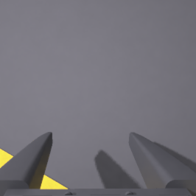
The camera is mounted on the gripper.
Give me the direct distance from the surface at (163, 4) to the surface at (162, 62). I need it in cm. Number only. 11.1
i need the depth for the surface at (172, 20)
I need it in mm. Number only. 249
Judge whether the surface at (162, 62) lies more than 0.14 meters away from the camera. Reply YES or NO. YES
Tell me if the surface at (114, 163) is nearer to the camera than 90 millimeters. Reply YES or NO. NO
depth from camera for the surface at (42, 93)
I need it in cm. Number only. 27.4
